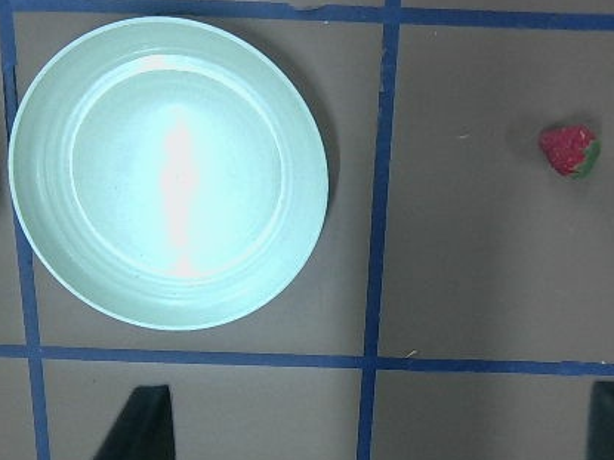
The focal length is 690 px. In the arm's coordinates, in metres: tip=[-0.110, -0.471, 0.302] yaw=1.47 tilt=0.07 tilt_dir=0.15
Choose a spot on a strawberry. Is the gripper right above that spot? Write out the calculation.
Strawberry: pixel (573, 148)
Where the gripper would land: (349, 163)
Offset right in the picture ≈ 0.136 m
Offset up in the picture ≈ 0.011 m
Picture right, in the arm's axes = (cos(yaw), sin(yaw)) = (cos(1.47), sin(1.47)) = (0.101, 0.995)
Picture up, in the arm's axes = (-sin(yaw), cos(yaw)) = (-0.995, 0.101)
Move = offset right × picture right + offset up × picture up = 0.136 × (0.101, 0.995) + 0.011 × (-0.995, 0.101) = (0.003, 0.136) m
Target = tip + move = (-0.110, -0.471) + (0.003, 0.136) = (-0.107, -0.335) m
Length of the move = √(0.003² + 0.136²) = 0.136 m
Lined up (within 0.02 m)? 0.136 ≥ 0.02, so no
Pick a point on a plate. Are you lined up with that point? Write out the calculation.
Plate: pixel (167, 167)
Where the gripper would land: (349, 163)
Offset right in the picture ≈ -0.117 m
Offset up in the picture ≈ 0.000 m
Picture right, in the arm's axes = (cos(yaw), sin(yaw)) = (cos(1.47), sin(1.47)) = (0.101, 0.995)
Picture up, in the arm's axes = (-sin(yaw), cos(yaw)) = (-0.995, 0.101)
Move = offset right × picture right + offset up × picture up = -0.117 × (0.101, 0.995) + 0.000 × (-0.995, 0.101) = (-0.012, -0.116) m
Target = tip + move = (-0.110, -0.471) + (-0.012, -0.116) = (-0.122, -0.587) m
Length of the move = √((-0.012)² + (-0.116)²) = 0.117 m
Lined up (within 0.02 m)? 0.117 ≥ 0.02, so no
